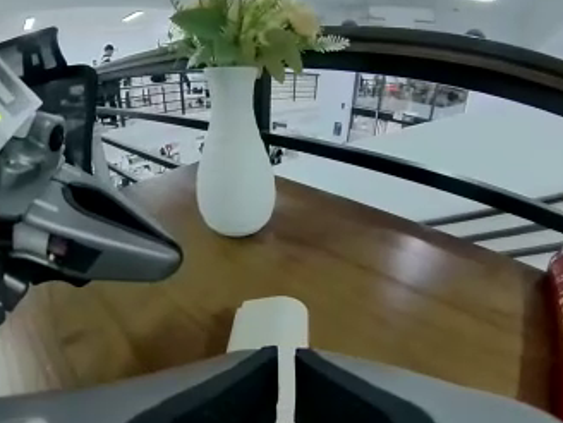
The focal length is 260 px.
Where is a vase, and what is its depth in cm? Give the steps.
Position in the image: (237, 171)
Endpoints: (201, 152), (266, 152)
Apparent span = 266 - 201 = 65 px
True span ≈ 7.7 cm
Depth = focal length · true span / apparent span = 260 · 7.7 / 65 = 30.8 cm
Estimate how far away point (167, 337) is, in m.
0.20
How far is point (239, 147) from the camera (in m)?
0.28
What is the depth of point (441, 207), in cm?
173.5
